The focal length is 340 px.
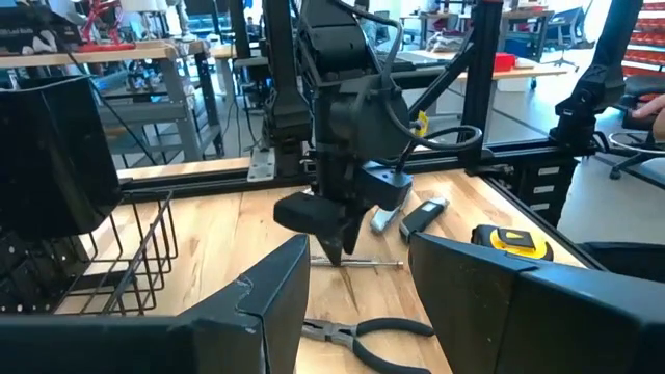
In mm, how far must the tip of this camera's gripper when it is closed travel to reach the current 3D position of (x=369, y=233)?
387

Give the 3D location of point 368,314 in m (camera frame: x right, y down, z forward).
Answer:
(0.036, 0.134, 0.362)

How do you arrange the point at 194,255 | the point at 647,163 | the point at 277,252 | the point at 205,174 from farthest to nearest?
the point at 647,163 → the point at 205,174 → the point at 194,255 → the point at 277,252

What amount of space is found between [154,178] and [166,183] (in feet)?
0.13

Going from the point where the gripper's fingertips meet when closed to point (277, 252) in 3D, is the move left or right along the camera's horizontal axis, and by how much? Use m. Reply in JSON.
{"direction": "left", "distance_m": 0.025}

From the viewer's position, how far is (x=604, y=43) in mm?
584

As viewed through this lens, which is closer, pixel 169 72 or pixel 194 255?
pixel 194 255

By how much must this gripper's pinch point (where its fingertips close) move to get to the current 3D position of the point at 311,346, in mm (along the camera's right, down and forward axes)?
(-34, 135, 221)

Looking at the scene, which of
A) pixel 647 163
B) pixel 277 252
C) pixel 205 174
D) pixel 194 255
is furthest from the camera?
pixel 647 163

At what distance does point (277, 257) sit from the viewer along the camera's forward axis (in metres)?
0.08

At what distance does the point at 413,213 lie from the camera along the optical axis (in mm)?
496

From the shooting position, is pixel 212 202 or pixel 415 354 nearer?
pixel 415 354

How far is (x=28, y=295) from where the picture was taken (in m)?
0.33

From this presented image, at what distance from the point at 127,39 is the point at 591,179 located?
2.88m

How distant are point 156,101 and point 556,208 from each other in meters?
2.14

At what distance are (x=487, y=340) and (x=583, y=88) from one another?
72.9 cm

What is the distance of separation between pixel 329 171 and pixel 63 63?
6.733ft

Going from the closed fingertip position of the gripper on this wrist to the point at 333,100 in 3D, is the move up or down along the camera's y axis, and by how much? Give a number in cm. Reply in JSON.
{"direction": "up", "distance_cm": 10.8}

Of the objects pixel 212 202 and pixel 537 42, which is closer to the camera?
pixel 212 202

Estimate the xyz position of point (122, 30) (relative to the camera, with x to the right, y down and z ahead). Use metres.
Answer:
(-1.156, -0.865, 1.806)

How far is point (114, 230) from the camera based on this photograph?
0.48m

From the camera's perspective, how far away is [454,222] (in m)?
0.50

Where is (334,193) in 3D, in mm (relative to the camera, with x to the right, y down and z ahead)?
(-1, 4, 385)

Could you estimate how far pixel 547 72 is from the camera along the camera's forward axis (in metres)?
1.92

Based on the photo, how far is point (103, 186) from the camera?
333 millimetres

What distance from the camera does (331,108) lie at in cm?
33.2

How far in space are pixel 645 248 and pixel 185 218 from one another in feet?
2.56
